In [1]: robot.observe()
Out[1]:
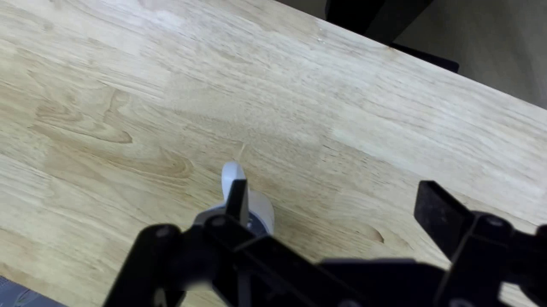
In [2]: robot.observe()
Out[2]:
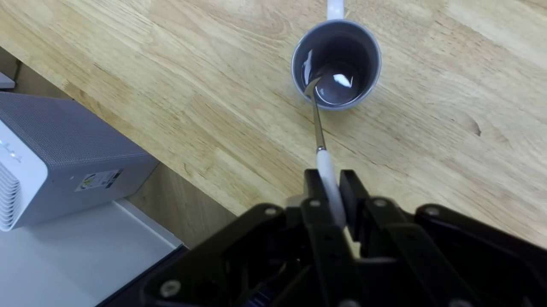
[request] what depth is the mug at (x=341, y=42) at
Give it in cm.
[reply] 34 centimetres.
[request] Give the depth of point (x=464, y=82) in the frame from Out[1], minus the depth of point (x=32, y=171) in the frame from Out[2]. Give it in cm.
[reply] -37 centimetres.
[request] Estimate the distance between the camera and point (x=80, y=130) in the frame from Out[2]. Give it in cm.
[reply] 98 centimetres.
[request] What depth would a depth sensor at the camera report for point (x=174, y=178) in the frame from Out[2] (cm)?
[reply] 124 centimetres.
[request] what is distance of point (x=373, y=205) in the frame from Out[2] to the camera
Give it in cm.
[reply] 13 centimetres.
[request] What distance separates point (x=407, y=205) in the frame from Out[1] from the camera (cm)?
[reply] 42 centimetres.
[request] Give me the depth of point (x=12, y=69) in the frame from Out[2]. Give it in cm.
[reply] 141 centimetres.
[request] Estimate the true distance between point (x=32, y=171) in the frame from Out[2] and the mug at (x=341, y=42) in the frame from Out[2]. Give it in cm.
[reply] 81 centimetres.
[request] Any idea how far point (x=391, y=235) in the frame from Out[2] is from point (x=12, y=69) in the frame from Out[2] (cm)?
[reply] 183 centimetres.
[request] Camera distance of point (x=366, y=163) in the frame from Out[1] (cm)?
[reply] 42 centimetres.
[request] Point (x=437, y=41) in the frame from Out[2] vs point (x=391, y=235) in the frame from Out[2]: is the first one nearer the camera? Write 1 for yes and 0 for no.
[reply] 0
